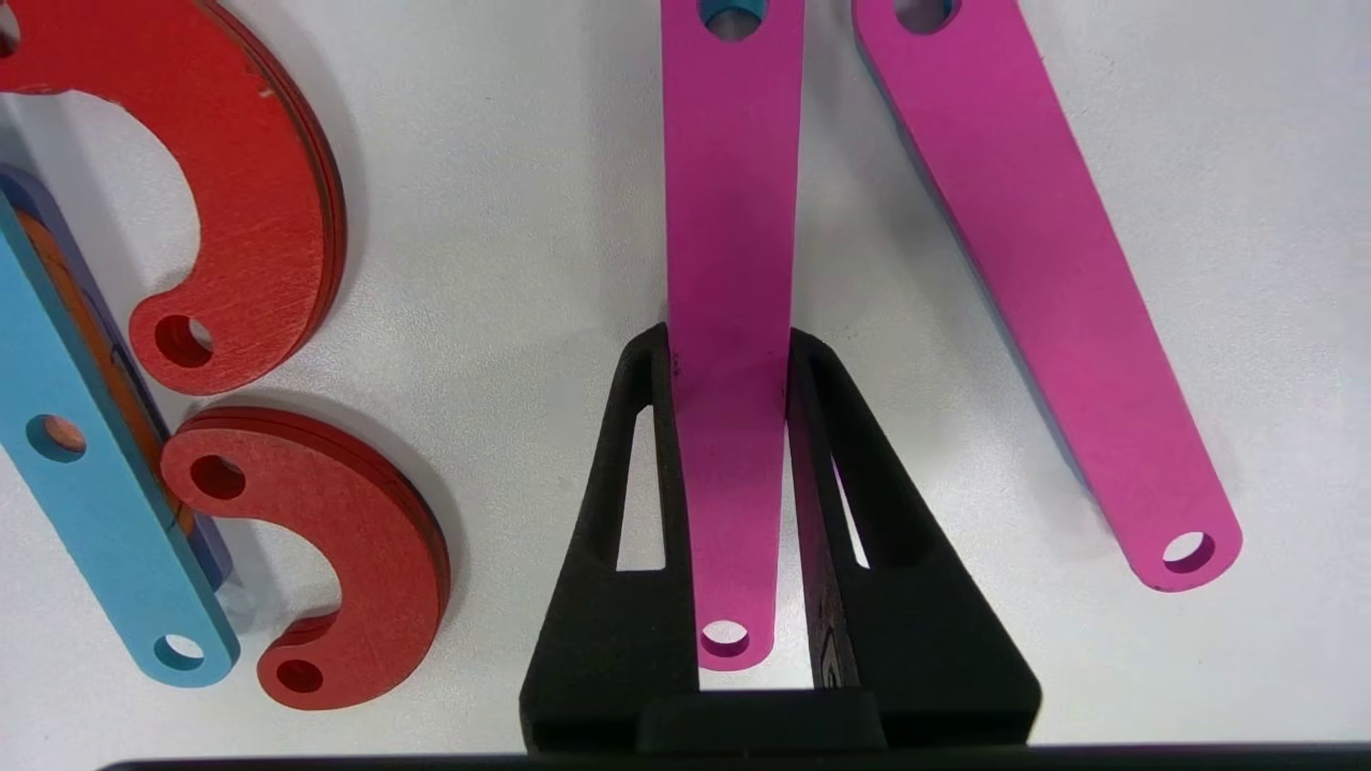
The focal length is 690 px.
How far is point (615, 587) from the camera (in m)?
0.078
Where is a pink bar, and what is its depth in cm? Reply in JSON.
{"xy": [964, 76], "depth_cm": 9.8}
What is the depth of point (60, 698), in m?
0.161
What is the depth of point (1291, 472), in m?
0.137
